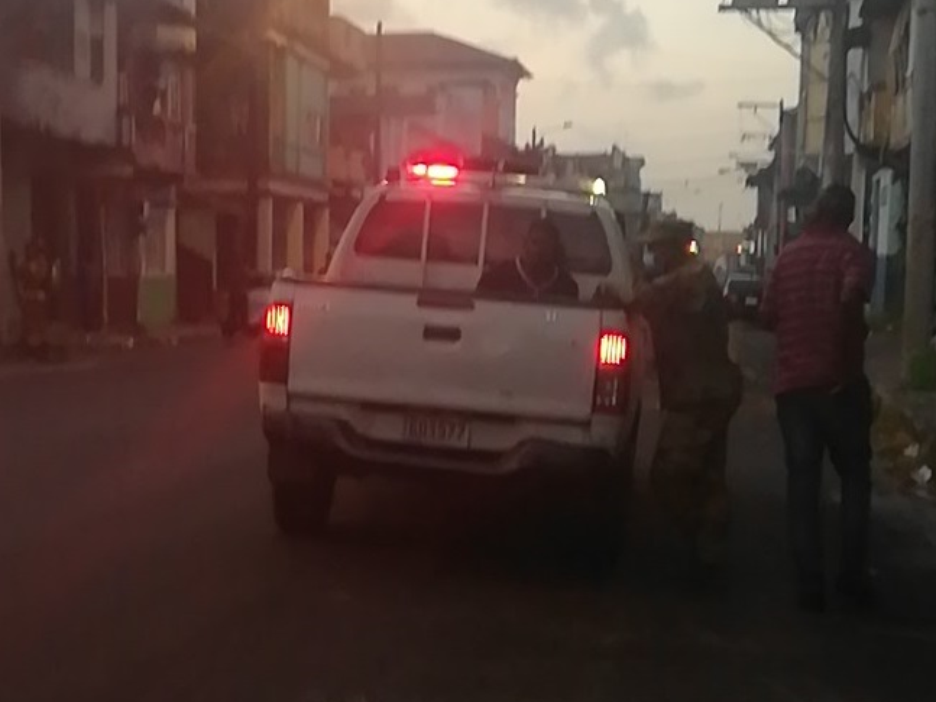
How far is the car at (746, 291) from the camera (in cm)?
951.6
